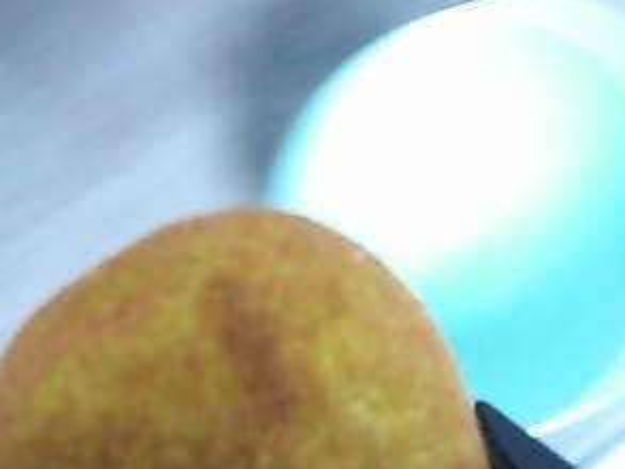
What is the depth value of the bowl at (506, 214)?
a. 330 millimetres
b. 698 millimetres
a
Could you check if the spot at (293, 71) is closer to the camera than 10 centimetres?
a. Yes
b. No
b
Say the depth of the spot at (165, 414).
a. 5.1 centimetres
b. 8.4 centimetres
b
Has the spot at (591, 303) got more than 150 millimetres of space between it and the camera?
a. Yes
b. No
a
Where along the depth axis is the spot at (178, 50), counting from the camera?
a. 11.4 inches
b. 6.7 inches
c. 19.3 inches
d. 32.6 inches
a
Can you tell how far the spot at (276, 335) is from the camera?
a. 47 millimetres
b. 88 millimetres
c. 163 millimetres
b
